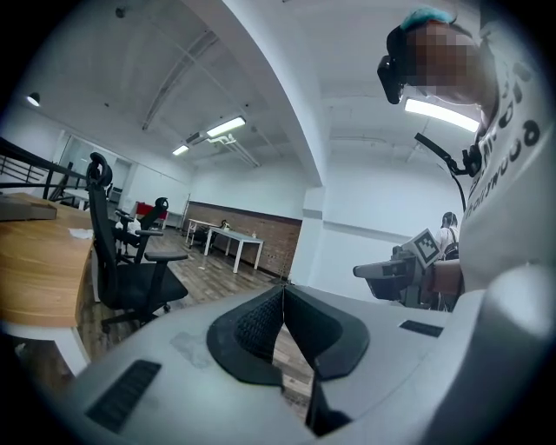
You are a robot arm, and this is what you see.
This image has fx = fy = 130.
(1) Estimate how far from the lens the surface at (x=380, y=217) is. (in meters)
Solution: About 2.21 m.
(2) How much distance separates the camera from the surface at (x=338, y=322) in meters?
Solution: About 0.06 m.
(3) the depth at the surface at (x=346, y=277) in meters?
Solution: About 2.32 m.
